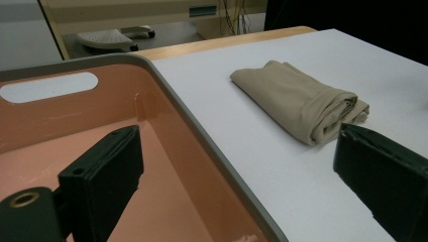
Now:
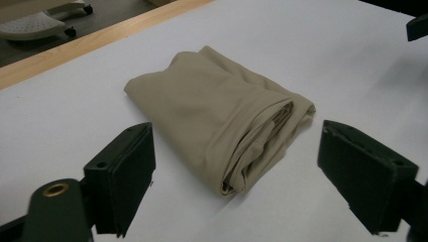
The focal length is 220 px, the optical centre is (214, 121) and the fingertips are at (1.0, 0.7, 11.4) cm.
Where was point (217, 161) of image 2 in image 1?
[310, 116]
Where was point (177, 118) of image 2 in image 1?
[276, 93]
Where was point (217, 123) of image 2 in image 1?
[307, 98]
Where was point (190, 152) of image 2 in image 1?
[288, 111]
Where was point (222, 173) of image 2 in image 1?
[313, 123]
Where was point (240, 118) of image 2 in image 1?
[324, 96]
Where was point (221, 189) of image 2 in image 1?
[309, 136]
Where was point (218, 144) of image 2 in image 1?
[310, 108]
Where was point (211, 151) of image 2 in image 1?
[305, 111]
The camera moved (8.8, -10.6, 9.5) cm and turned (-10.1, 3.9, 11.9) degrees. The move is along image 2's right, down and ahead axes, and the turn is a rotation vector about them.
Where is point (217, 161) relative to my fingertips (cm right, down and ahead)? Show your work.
Match in image 1: (310, 116)
Lens distortion: small
Corrected for the turn = (310, 116) rotated by (10.1, -3.9, -11.9) degrees = (288, 59)
Disparity in y = 59 − 161 = -102 px
Pixels from centre = 59 − 121 = -62 px
Depth = (focal length × move down − pixels from centre × move ahead) / disparity = (220 × (-10.6) − (-62) × 9.5) / (-102) = (-2332 − (-589)) / (-102) = -1743 / (-102) = 17.1 cm
Right of the camera = (x − centre x) × depth / focal length = (217 − 214) × 17.1 / 220 = 0.2 cm
Down from the camera = (y − centre y) × depth / focal length = (161 − 121) × 17.1 / 220 = 3.1 cm
From the fingertips = (right, down, depth) − fingertips = (0.2, 3.1, 17.1) − (1.0, 0.7, 11.4) = (-0.8, 2.4, 5.7) cm
Between the fingers? no
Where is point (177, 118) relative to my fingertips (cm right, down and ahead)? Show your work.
Match in image 1: (276, 93)
Lens distortion: small
Corrected for the turn = (276, 93) rotated by (10.1, -3.9, -11.9) degrees = (251, 42)
Disparity in y = 42 − 118 = -76 px
Pixels from centre = 42 − 121 = -79 px
Depth = (focal length × move down − pixels from centre × move ahead) / disparity = (220 × (-10.6) − (-79) × 9.5) / (-76) = (-2332 − (-750.5)) / (-76) = -1581.5 / (-76) = 20.8 cm
Right of the camera = (x − centre x) × depth / focal length = (177 − 214) × 20.8 / 220 = -3.5 cm
Down from the camera = (y − centre y) × depth / focal length = (118 − 121) × 20.8 / 220 = -0.3 cm
From the fingertips = (right, down, depth) − fingertips = (-3.5, -0.3, 20.8) − (1.0, 0.7, 11.4) = (-4.5, -1.0, 9.4) cm
Between the fingers? no
